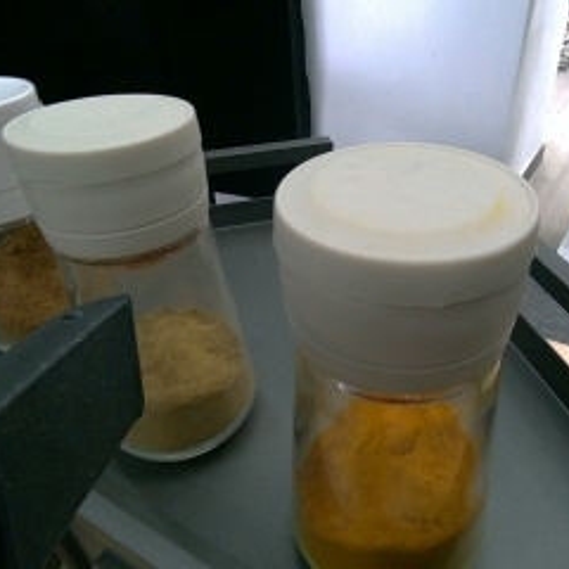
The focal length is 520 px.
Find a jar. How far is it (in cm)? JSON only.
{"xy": [107, 152], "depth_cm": 13.3}
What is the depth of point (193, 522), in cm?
18.0
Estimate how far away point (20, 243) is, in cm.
21.3
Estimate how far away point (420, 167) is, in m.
0.113
